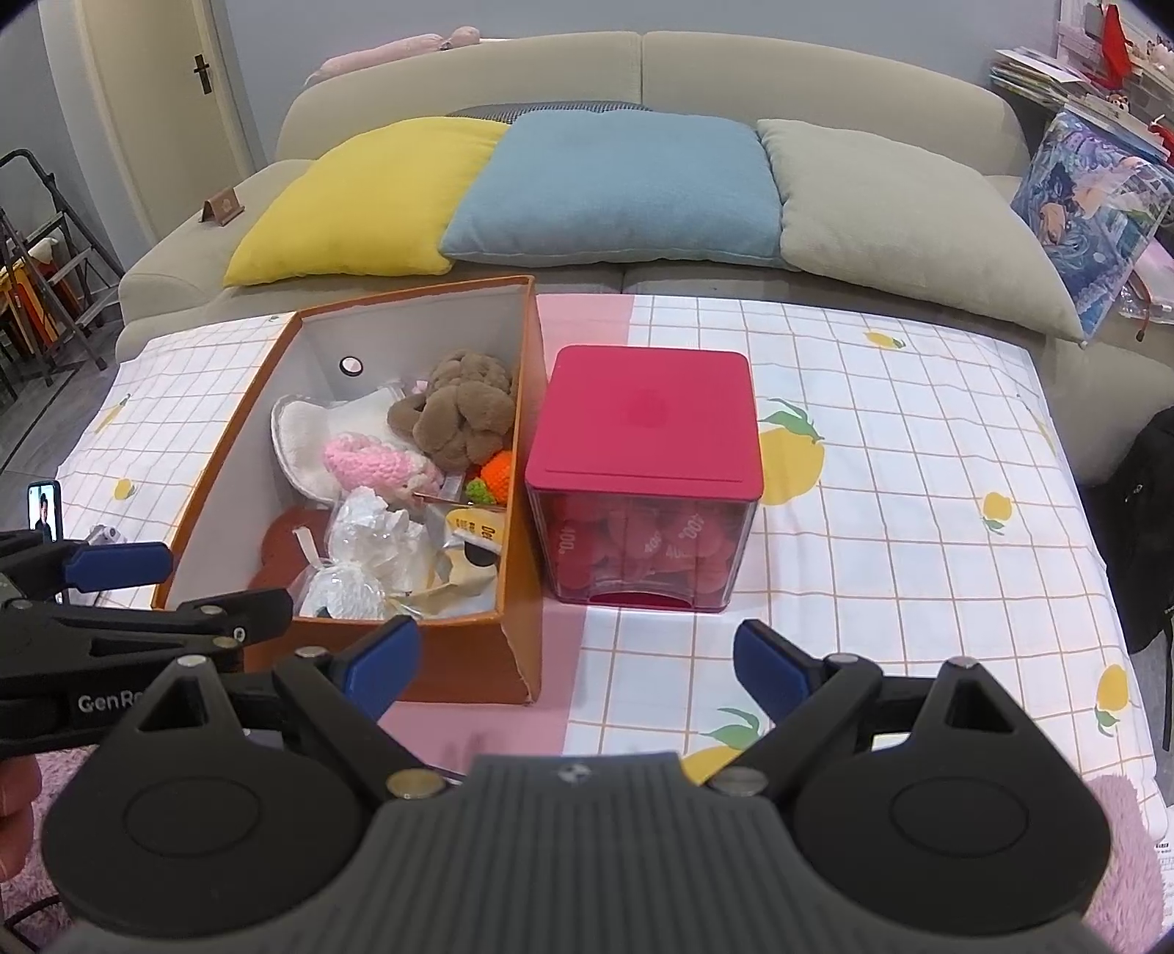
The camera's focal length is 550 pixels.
Is the red lid thinner than 2.5 in across? (Y/N)
=> N
In the photo, is the brown plush toy right or left of the red lid?
=> left
Using the wrist camera's axes, express the position of the brown plush toy at (462, 419) relative to the orange knitted fruit at (491, 478) as left/right, up/down and forward/back distances. Measure in inches.
=> 0.8 in left / 1.6 in up / 0.0 in back
